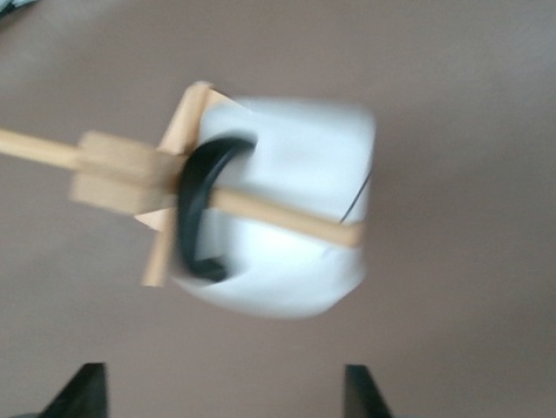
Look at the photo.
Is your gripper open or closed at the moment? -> It's open, with the two dark fingers well apart.
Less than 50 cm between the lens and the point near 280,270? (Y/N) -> Y
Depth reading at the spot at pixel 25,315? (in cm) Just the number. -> 50.2
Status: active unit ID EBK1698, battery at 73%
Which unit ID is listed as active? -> EBK1698
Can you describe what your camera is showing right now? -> A blurry view of a rounded white object with light wooden rods, a wooden block and a curved black piece over it, against a plain brownish-grey surface.
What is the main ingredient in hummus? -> Chickpeas
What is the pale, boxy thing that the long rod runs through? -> It looks like a wooden block.
